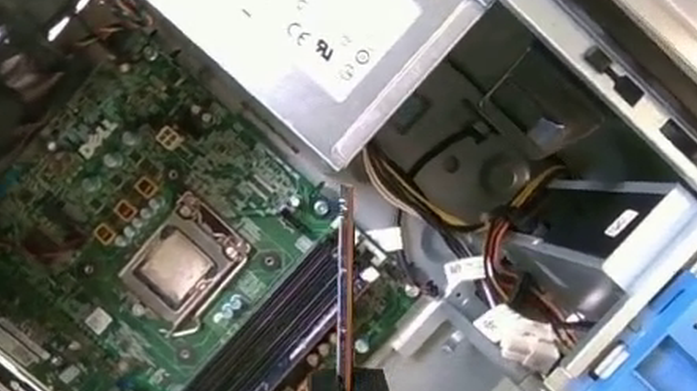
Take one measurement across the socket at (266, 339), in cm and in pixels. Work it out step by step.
Physical span ≈ 3.9 cm
Edges: (247, 321), (295, 365)
Span in pixels = √((295 - 247)² + (365 - 321)²) = 65 px
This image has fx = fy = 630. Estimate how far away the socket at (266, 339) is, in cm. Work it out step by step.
Distance from the camera = focal length × physical span / span in pixels = 630 × 3.9 / 65 = 37.8 cm
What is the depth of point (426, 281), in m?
0.374
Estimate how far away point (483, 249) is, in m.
0.339
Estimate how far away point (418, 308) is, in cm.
37.6
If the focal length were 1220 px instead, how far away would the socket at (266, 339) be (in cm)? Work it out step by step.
Distance from the camera = focal length × physical span / span in pixels = 1220 × 3.9 / 65 = 73.2 cm
